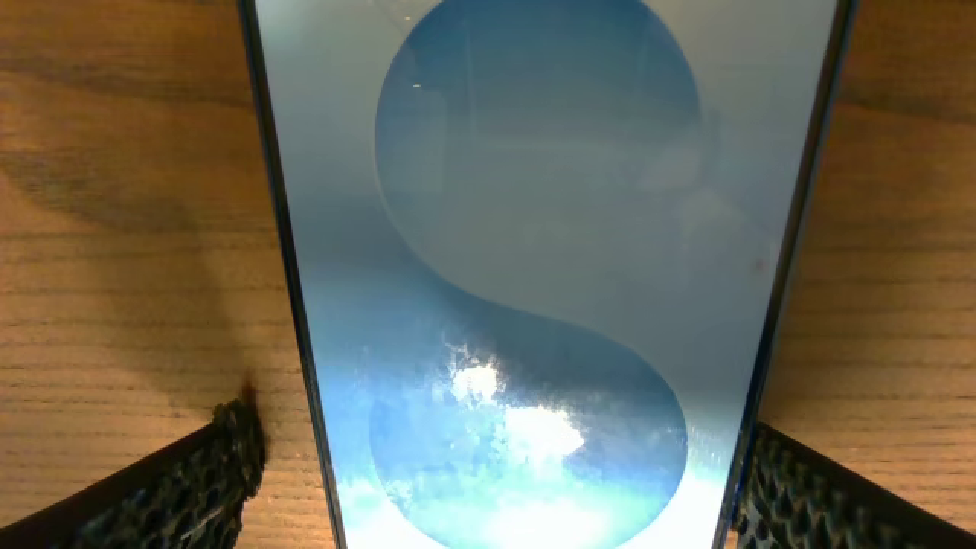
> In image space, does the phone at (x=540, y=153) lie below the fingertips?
Nope
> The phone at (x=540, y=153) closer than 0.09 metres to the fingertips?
Yep
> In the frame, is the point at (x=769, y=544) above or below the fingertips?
Below
